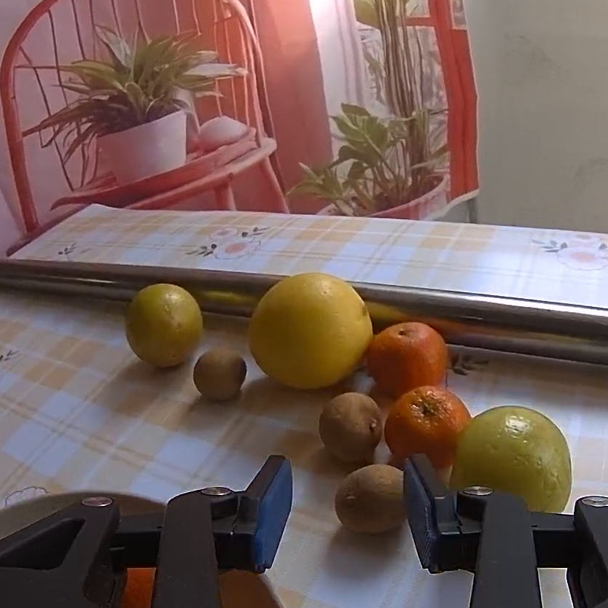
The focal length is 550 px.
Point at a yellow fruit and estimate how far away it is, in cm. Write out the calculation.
Pixel: (309, 331)
Opposite edges: (283, 383), (336, 278)
Span in the image = √((336 - 283)² + (383 - 278)²) = 118 px
True span ≈ 5.7 cm
Depth = focal length · true span / span in the image = 550 · 5.7 / 118 = 26.6 cm
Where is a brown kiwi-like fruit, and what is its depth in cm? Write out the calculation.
Pixel: (370, 499)
Opposite edges: (367, 465), (371, 534)
Span in the image = √((371 - 367)² + (534 - 465)²) = 69 px
True span ≈ 2.6 cm
Depth = focal length · true span / span in the image = 550 · 2.6 / 69 = 20.7 cm
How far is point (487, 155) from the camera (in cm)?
126.9
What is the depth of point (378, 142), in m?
0.993
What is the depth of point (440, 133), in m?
1.067
